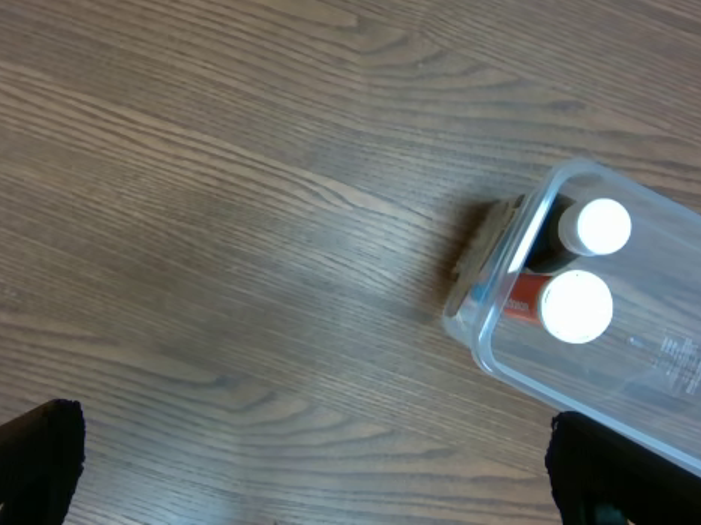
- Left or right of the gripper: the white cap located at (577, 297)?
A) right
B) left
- A
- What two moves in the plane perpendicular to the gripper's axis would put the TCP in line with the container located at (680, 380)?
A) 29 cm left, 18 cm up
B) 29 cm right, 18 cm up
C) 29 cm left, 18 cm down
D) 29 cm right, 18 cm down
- D
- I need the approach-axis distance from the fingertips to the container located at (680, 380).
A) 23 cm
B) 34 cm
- A
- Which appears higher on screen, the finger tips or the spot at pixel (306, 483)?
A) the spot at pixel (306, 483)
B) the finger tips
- B
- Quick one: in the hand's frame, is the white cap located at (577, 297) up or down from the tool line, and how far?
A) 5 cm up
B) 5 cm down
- B
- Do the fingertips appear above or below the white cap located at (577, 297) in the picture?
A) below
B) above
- A
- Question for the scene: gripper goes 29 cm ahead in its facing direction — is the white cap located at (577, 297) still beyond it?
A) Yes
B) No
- B
